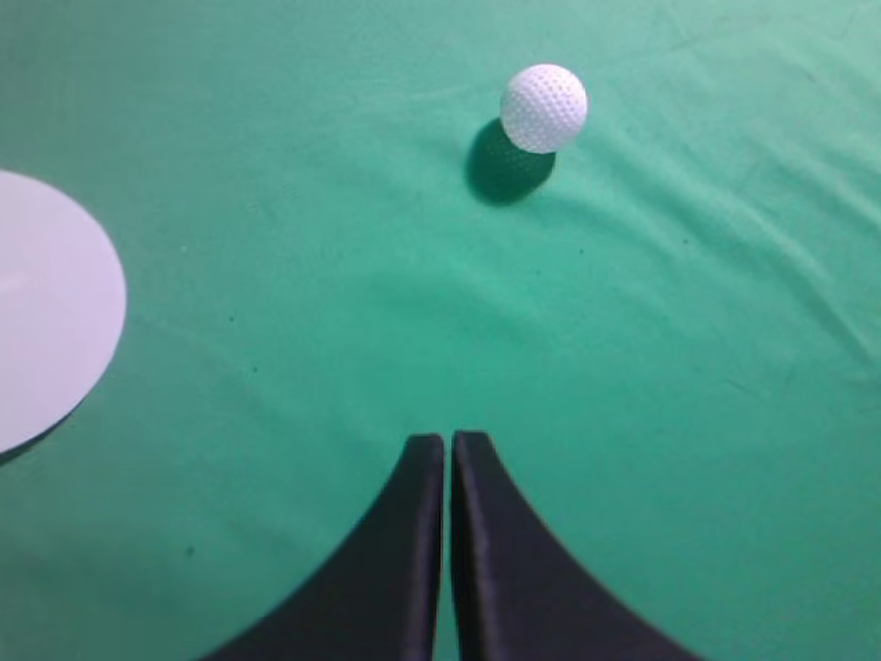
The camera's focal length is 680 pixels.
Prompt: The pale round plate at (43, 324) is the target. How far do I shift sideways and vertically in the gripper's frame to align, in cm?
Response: The in-plane displacement from the gripper axis to the pale round plate at (43, 324) amounts to 16.1 cm to the left and 3.1 cm down.

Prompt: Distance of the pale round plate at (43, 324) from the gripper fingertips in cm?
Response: It measures 22.1 cm.

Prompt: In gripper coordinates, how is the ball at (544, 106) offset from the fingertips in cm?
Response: Move 4.2 cm to the right, 4.8 cm up and 20.8 cm forward.

